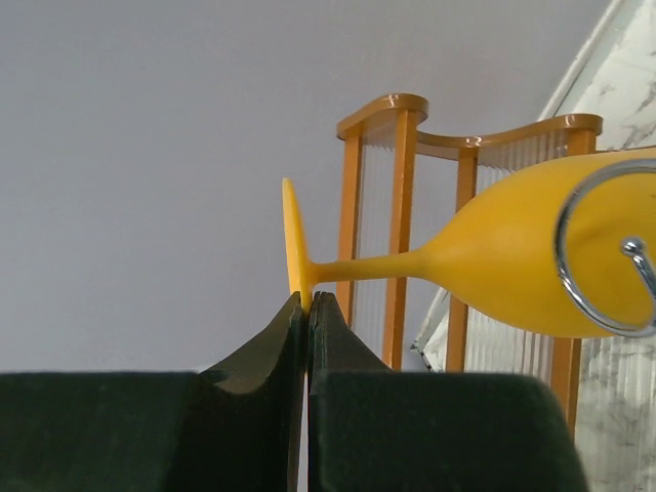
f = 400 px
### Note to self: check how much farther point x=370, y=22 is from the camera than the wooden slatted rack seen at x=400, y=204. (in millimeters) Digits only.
112

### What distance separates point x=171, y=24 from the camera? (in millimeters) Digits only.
357

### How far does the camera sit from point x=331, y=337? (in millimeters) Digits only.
98

